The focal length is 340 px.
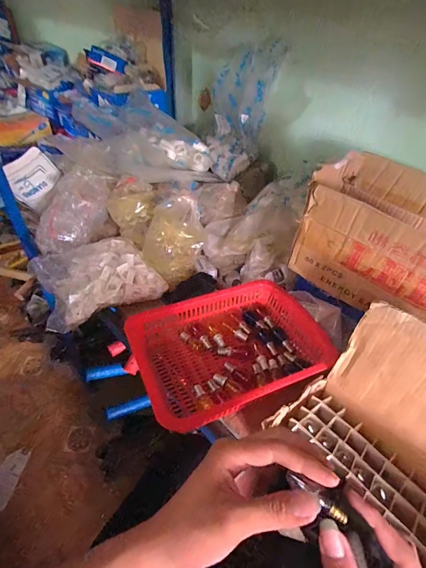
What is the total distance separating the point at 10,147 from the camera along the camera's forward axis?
103.7 centimetres

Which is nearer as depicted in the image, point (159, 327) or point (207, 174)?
point (159, 327)

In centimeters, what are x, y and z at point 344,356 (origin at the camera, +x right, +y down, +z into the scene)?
(17.9, 9.8, 45.5)

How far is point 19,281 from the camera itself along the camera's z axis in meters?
1.632

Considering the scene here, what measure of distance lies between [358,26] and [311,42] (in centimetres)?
8.7

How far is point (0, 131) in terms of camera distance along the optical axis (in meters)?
0.989

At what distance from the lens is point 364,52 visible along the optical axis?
0.562 meters

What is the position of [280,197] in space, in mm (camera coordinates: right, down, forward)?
(129, -165, 641)

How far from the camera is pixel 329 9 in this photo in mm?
567

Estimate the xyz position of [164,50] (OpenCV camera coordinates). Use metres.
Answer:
(-0.121, -0.588, 0.844)

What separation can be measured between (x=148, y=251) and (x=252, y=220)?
0.216m

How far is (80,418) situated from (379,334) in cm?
104.9

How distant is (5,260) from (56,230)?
1053mm

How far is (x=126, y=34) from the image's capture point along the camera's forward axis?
2.908ft

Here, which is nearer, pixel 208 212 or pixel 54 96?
pixel 208 212

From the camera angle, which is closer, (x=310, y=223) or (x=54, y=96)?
(x=310, y=223)

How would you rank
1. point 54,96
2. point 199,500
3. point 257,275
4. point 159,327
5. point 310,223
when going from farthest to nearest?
1. point 54,96
2. point 257,275
3. point 159,327
4. point 310,223
5. point 199,500

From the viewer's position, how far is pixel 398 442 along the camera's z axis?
1.390 ft

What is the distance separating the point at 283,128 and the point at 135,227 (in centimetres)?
38.1

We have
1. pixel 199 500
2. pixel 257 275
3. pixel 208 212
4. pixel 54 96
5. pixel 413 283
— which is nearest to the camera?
pixel 199 500

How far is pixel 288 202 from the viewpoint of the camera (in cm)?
62.6

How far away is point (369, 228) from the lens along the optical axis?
1.430ft

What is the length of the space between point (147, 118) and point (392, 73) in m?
0.491
